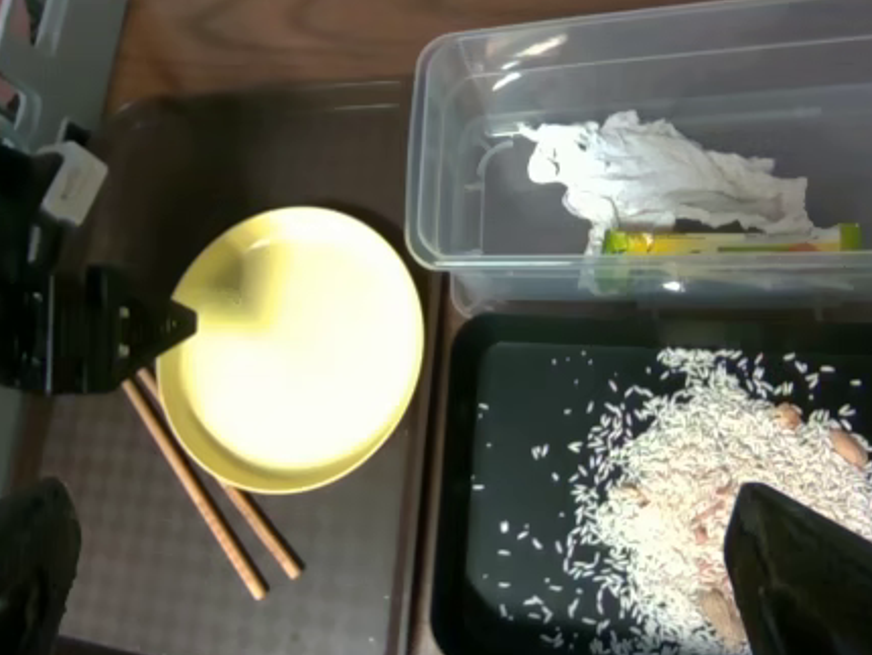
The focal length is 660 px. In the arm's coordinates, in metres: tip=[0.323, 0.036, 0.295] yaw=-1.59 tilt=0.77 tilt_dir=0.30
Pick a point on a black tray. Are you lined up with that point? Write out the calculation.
Black tray: at (501, 485)
Going straight down, the gripper lands at: (549, 510)
Gap right in the image ~ -0.026 m
Gap up in the image ~ 0.013 m
Image right, in the arm's axes = (cos(yaw), sin(yaw)) = (cos(-1.59), sin(-1.59)) = (-0.019, -1.000)
Image up, in the arm's axes = (-sin(yaw), cos(yaw)) = (1.000, -0.019)
Move = gap right * image right + gap up * image up = -0.026 * (-0.019, -1.000) + 0.013 * (1.000, -0.019) = (0.013, 0.026) m
New position = tip + move = (0.323, 0.036) + (0.013, 0.026) = (0.336, 0.062) m
Length of the move = sqrt(0.013**2 + 0.026**2) = 0.029 m
Lined up (within 0.02 m)? 0.029 >= 0.02, so no
